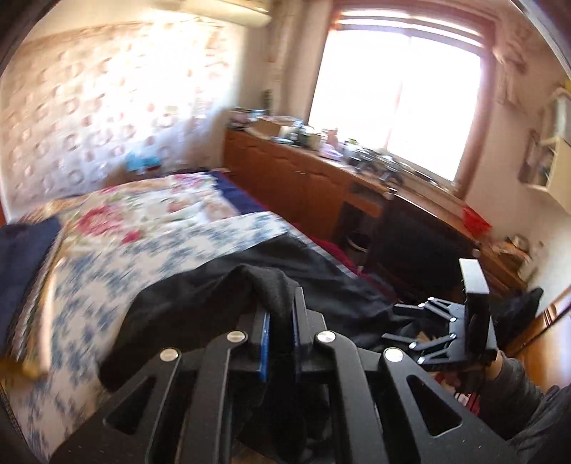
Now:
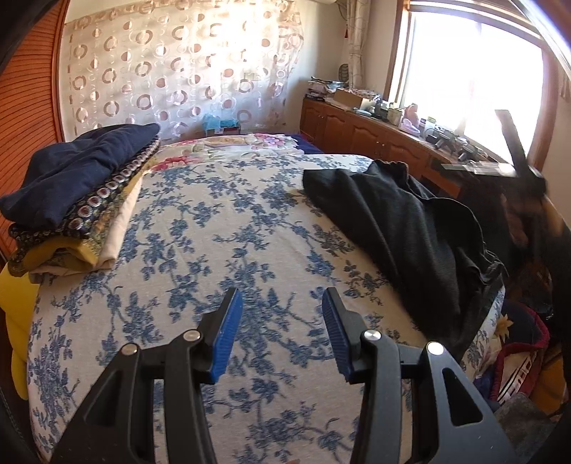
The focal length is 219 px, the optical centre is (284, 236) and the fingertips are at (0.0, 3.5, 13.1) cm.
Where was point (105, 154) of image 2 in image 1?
[17, 272]
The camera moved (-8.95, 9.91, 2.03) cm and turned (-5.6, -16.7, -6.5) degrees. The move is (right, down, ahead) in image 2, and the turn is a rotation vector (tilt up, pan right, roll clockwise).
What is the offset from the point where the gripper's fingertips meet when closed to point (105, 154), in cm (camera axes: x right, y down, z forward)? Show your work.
In image 1: (17, 272)
Lens distortion: too large to triangulate
Depth ≈ 18.7 cm
Right of the camera ≈ -21.9 cm
Down from the camera ≈ -10.2 cm
Offset = (right, down, depth) - fingertips = (-21.9, -10.2, 18.7) - (0.0, 3.5, 13.1) = (-21.9, -13.7, 5.6) cm
Would closing now pinch that exact spot? no
